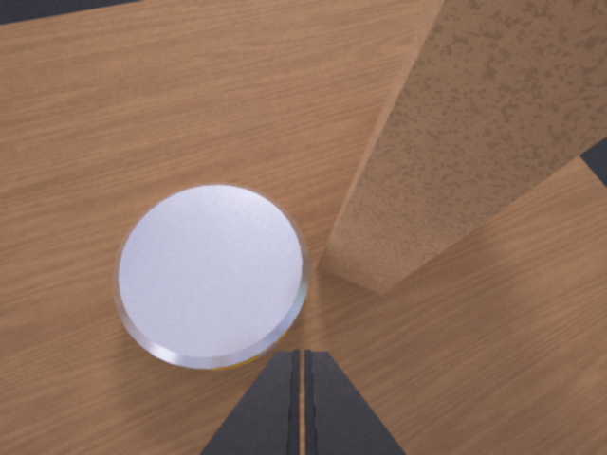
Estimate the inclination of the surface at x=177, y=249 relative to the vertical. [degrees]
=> 90 degrees
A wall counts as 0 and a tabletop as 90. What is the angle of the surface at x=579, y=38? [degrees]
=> 0 degrees
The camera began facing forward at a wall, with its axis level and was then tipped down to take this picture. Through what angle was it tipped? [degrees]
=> 66 degrees
